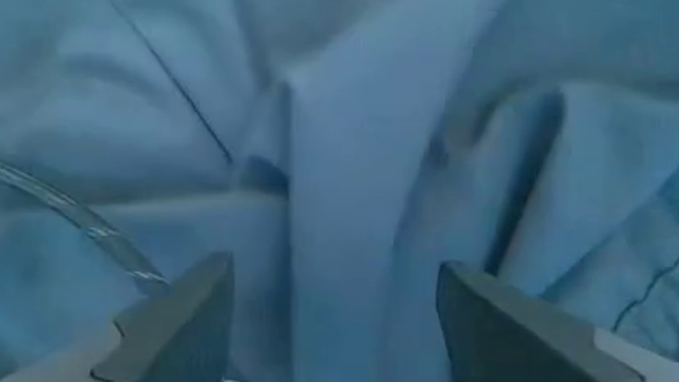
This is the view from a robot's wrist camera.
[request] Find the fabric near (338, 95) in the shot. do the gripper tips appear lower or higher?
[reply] lower
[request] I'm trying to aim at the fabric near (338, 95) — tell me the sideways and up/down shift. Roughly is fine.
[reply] 1 cm to the right, then 3 cm up
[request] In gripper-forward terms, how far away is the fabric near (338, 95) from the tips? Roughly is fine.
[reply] 8 cm
